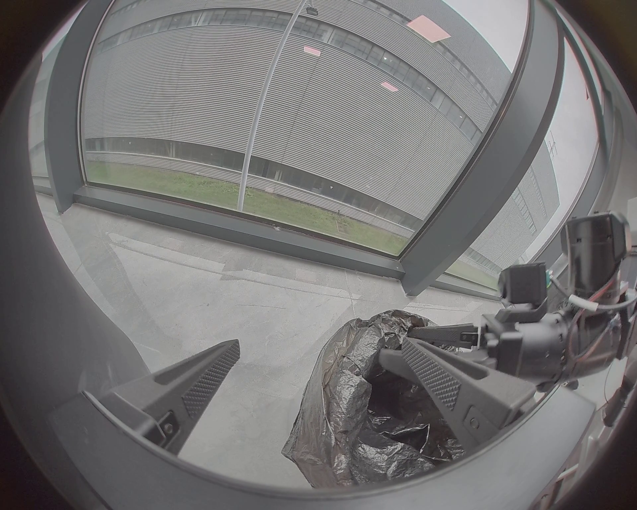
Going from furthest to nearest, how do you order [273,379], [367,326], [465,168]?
[465,168], [273,379], [367,326]

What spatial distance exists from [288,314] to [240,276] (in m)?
0.159

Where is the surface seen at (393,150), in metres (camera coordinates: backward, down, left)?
(-0.420, -0.299, -0.213)

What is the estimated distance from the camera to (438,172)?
0.459 m

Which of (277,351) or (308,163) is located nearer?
(277,351)

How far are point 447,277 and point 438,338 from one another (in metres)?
0.828

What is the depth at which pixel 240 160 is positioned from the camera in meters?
0.411

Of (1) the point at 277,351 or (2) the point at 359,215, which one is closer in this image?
(1) the point at 277,351

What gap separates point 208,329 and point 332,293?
338mm

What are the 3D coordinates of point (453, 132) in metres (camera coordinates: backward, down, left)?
(-0.366, -0.375, -0.410)

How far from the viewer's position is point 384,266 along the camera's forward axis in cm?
62.2

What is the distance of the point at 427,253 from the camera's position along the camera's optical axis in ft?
1.858

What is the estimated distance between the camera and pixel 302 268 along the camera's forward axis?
0.525m

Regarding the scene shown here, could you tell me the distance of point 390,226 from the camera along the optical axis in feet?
1.972

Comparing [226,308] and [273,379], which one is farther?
[226,308]

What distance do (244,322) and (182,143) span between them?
0.508 metres

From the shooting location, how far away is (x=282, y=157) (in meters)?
0.421

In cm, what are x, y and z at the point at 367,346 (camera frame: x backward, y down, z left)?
(-14.0, 8.1, -4.4)

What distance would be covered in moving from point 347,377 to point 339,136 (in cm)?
49.2

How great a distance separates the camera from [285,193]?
0.493 metres

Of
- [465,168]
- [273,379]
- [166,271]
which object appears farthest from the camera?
[465,168]

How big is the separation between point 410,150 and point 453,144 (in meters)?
0.163

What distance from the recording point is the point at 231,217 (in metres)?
0.498
